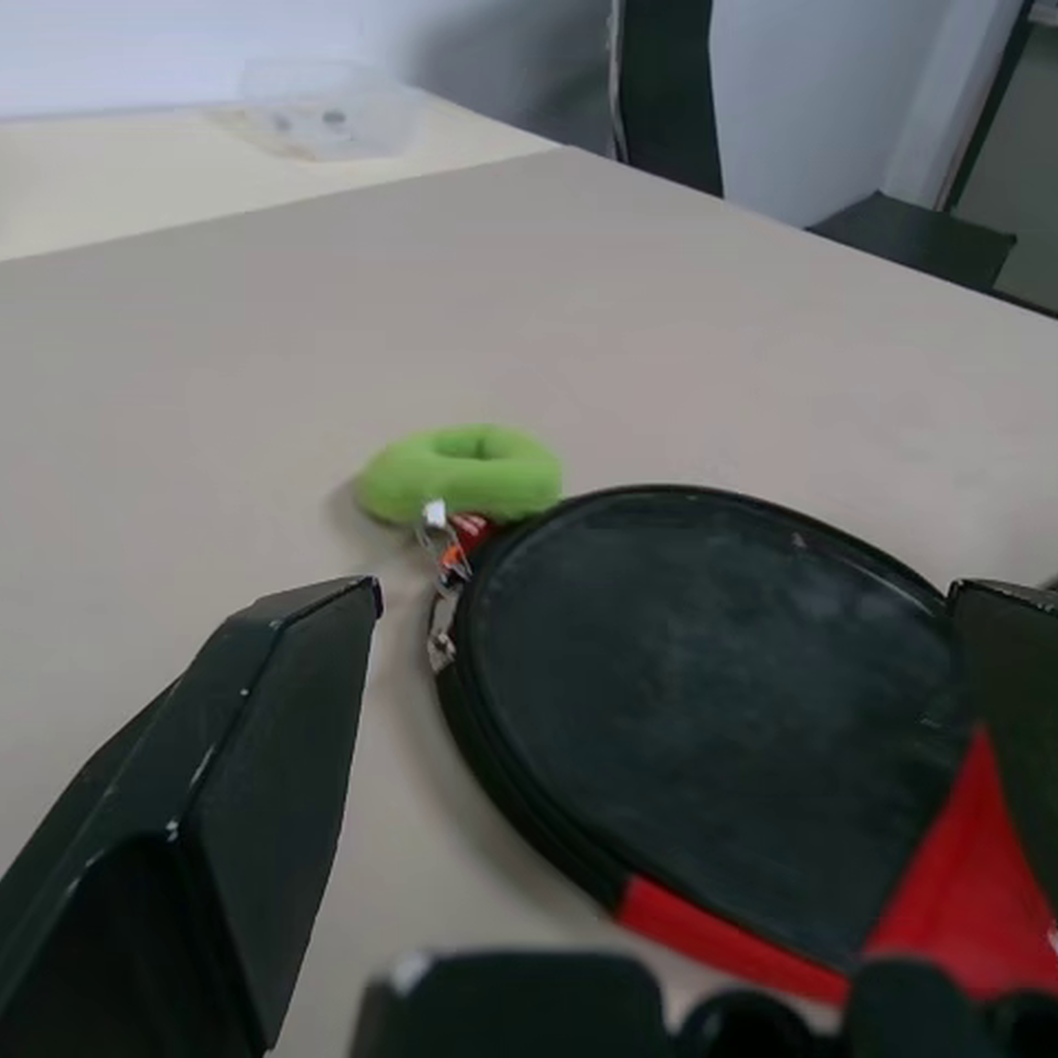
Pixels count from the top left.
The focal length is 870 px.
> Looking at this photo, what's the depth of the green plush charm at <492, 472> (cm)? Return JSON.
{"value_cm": 29.6}
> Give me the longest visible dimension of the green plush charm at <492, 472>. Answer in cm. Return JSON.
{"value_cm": 7.0}
